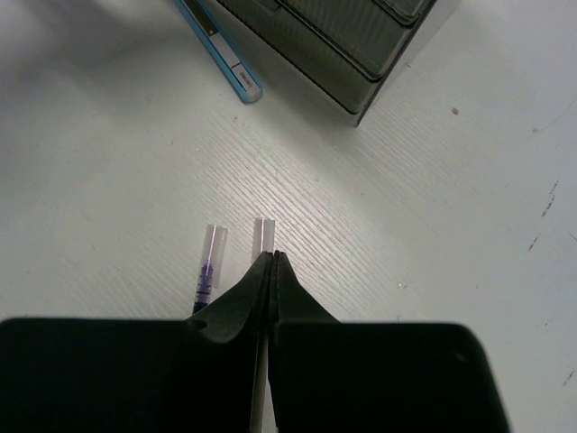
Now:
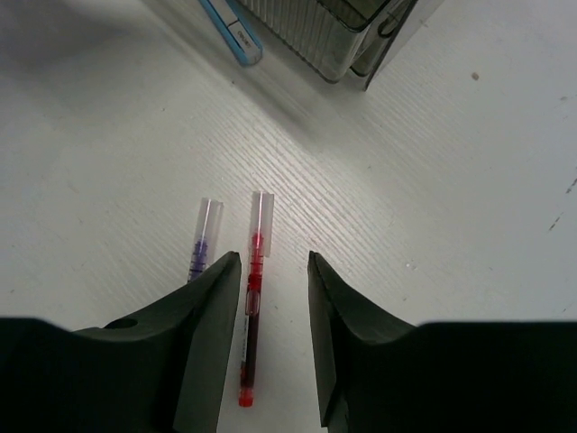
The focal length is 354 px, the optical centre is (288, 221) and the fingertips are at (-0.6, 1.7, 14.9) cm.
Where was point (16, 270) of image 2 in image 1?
[31, 294]
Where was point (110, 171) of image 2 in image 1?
[121, 200]
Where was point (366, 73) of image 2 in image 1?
[357, 111]
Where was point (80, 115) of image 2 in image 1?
[94, 149]
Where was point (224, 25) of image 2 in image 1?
[227, 67]
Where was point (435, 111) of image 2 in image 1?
[420, 142]
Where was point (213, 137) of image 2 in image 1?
[217, 168]
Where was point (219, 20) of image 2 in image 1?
[223, 62]
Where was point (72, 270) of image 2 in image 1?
[84, 294]
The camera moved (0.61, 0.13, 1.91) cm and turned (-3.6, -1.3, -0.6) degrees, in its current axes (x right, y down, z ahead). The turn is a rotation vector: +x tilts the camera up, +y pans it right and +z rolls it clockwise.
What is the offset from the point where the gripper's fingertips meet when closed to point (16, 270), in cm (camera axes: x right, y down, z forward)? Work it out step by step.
In image 1: (31, 294)
Lens distortion: small
Corrected for the turn = (31, 294) rotated by (3.6, 1.3, 0.6) degrees = (45, 268)
Shift in x = 45 - 16 = 29 px
Pixels from centre = 45 - 288 = -243 px
Depth = (focal length * move right - pixels from centre * move ahead) / shift = (354 * 0.61 - (-243) * 1.91) / 29 = (215.94 - (-464.13)) / 29 = 680.07 / 29 = 23.5 cm
Right of the camera ≈ -18.4 cm
Down from the camera ≈ 3.2 cm
Offset = (right, down, depth) - fingertips = (-18.4, 3.2, 23.5) - (-0.6, 1.7, 14.9) = (-17.8, 1.5, 8.6) cm
Between the fingers? no
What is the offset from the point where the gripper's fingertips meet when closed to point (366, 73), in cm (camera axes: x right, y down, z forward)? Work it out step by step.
In image 1: (357, 111)
Lens distortion: small, but the shift is too small to rely on once the turn is undone
Depth ≈ 25.5 cm
Right of the camera = (x - centre x) * depth / focal length = (366 - 288) * 25.5 / 354 = 5.6 cm
Down from the camera = (y - centre y) * depth / focal length = (73 - 221) * 25.5 / 354 = -10.7 cm
Offset = (right, down, depth) - fingertips = (5.6, -10.7, 25.5) - (-0.6, 1.7, 14.9) = (6.2, -12.4, 10.6) cm
Between the fingers? no
